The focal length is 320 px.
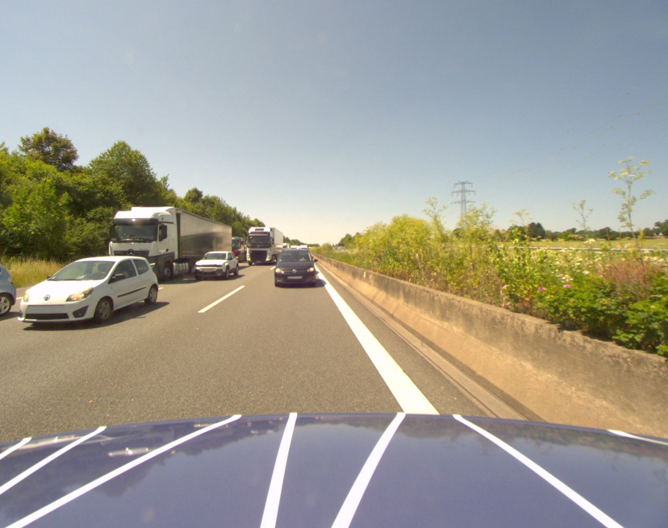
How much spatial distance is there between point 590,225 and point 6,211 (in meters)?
28.8

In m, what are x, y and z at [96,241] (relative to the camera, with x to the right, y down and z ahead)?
(-19.95, -1.89, 24.18)

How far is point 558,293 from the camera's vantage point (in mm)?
3593

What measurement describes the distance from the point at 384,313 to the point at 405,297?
1.31m

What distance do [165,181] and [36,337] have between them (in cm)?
4876

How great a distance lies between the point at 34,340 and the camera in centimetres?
562

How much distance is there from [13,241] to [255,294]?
19201mm

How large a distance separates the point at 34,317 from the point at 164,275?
998 centimetres

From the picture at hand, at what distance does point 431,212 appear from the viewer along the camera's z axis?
6715mm

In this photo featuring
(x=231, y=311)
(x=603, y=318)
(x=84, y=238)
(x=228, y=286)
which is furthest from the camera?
(x=84, y=238)

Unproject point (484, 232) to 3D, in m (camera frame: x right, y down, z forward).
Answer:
(2.95, -0.64, 6.85)

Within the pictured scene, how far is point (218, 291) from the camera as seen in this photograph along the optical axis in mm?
12668

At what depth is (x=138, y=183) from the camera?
36070mm

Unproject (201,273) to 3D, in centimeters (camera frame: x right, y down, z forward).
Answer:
(-708, 53, 1608)

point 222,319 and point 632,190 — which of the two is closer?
point 632,190

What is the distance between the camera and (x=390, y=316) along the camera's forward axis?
25.1 ft

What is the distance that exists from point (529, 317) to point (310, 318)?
489 cm

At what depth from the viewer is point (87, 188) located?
27.1m

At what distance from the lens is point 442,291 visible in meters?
5.89

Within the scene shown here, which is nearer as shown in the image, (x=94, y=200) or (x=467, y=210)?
(x=467, y=210)

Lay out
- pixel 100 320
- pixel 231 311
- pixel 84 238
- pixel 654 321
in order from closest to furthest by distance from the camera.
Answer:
pixel 654 321, pixel 100 320, pixel 231 311, pixel 84 238

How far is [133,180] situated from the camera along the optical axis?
1440 inches

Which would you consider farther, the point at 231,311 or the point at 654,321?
the point at 231,311
